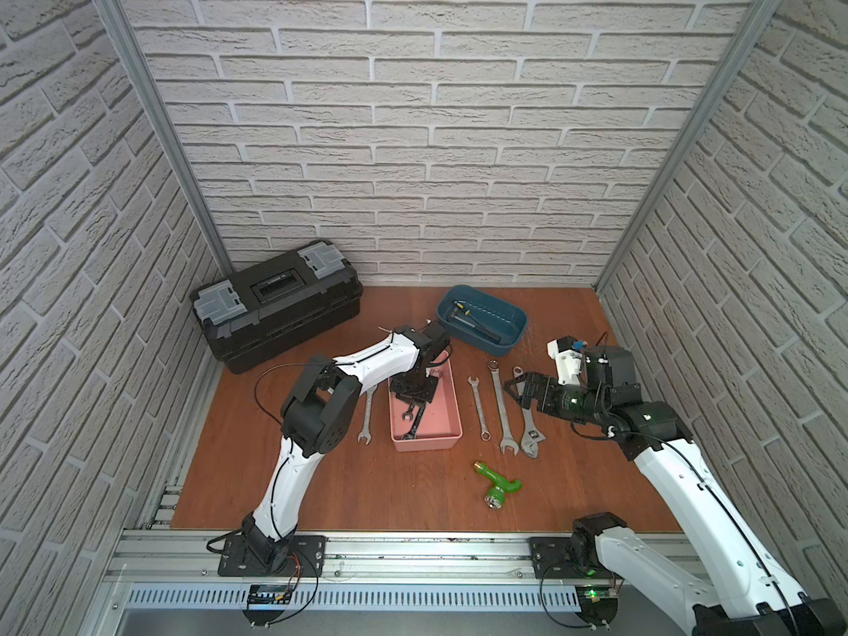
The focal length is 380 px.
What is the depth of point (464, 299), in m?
1.156
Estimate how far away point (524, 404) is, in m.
0.670
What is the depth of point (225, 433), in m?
0.919
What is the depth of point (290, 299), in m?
0.962
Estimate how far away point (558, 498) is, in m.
0.830
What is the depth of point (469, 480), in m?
0.857
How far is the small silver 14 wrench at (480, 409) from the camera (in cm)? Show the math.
Real size: about 15.9 cm
Edge pixels: (473, 378), (487, 440)
Size in the image = sqrt((487 - 473)^2 + (440 - 378)^2) = 64 px
Depth = focal length * real size / size in the image = 380 * 15.9 / 64 = 94.4 cm
